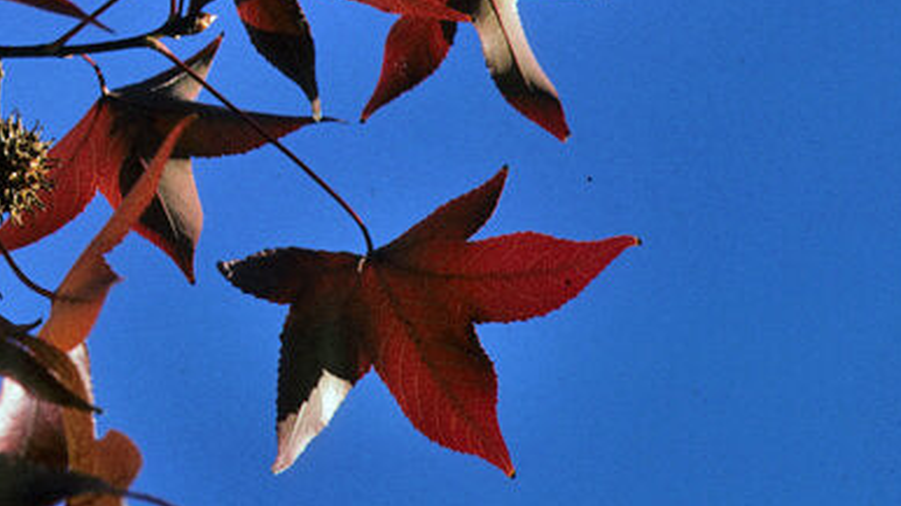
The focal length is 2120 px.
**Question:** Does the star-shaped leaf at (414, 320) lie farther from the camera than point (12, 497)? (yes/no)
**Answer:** Yes.

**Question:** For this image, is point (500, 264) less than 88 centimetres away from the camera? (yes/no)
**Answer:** Yes.

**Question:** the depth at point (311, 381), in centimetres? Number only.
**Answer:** 58.7

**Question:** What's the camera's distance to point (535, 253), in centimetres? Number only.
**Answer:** 58.3

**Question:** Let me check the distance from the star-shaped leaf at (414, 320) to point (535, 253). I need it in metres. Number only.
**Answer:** 0.040

